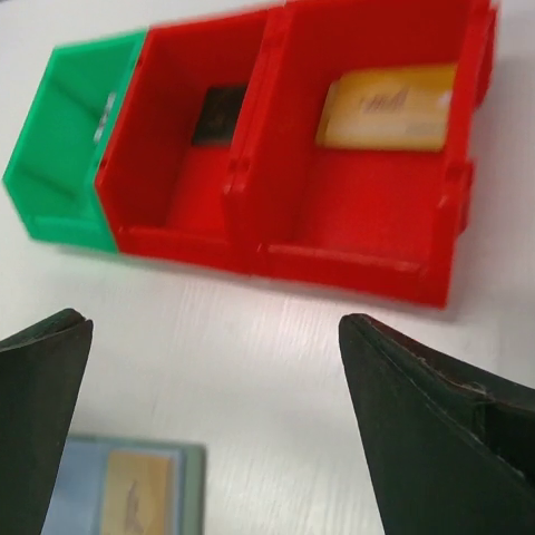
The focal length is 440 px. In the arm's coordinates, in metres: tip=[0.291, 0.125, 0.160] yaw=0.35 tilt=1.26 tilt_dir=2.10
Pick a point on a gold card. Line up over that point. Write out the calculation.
Gold card: pixel (138, 478)
Going straight down, the gripper lands at: (336, 366)
Gap right in the image ~ -0.144 m
Gap up in the image ~ -0.073 m
Image right, in the arm's axes = (cos(yaw), sin(yaw)) = (cos(0.35), sin(0.35)) = (0.939, 0.343)
Image up, in the arm's axes = (-sin(yaw), cos(yaw)) = (-0.343, 0.939)
Move = gap right * image right + gap up * image up = -0.144 * (0.939, 0.343) + (-0.073) * (-0.343, 0.939) = (-0.110, -0.118) m
Goal = tip + move = (0.291, 0.125) + (-0.110, -0.118) = (0.181, 0.007) m
Length of the move = sqrt((-0.110)**2 + (-0.118)**2) = 0.161 m
Lined up before the move (within 0.02 m)? 0.161 >= 0.02, so no
